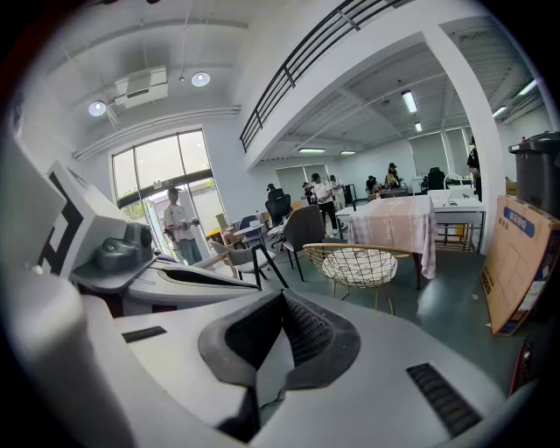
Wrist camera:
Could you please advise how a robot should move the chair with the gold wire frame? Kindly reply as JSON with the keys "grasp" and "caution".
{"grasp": "Hold the curved top rail firmly and lift slightly before moving it", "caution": "Keep the fingers from catching in the gaps between the wires"}
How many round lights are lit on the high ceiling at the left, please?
There are two round lights.
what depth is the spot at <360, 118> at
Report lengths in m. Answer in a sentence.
As far as I can tell, the spot at <360, 118> is 2.61 m from the camera.
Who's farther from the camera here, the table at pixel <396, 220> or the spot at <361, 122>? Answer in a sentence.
In this photo, of the table at pixel <396, 220> and the spot at <361, 122>, the more distant one is the spot at <361, 122>.
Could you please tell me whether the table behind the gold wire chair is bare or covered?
It is covered with a pale checked cloth.
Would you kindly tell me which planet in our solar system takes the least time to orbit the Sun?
Mercury
